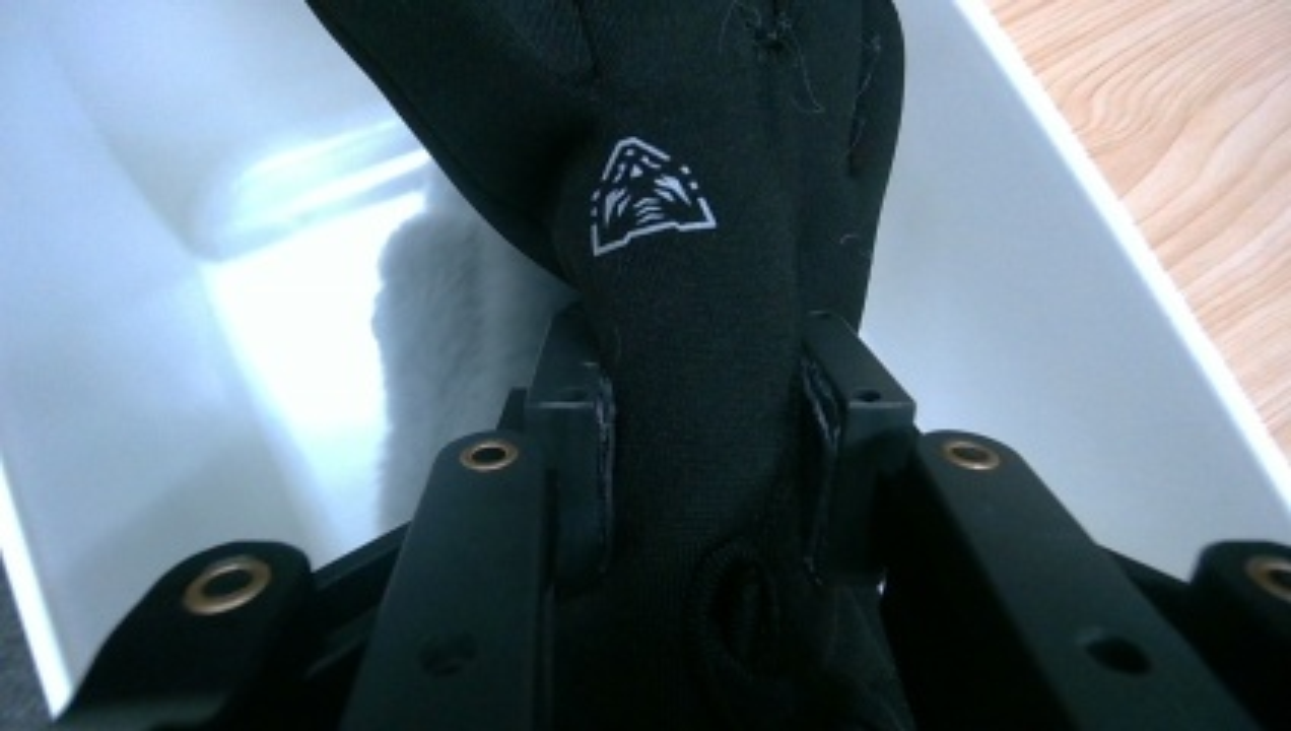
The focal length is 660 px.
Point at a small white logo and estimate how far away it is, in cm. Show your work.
Position in the image: (650, 196)
Opposite edges: (589, 202), (696, 177)
Size in pixels = √((696 − 589)² + (202 − 177)²) = 110 px
Actual size ≈ 1.6 cm
Depth = focal length × actual size ÷ size in pixels = 660 × 1.6 ÷ 110 = 9.6 cm
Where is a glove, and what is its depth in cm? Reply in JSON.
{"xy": [701, 306], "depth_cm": 8.9}
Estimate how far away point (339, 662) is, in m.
0.064
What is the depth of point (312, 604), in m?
0.063
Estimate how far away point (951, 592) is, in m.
0.065
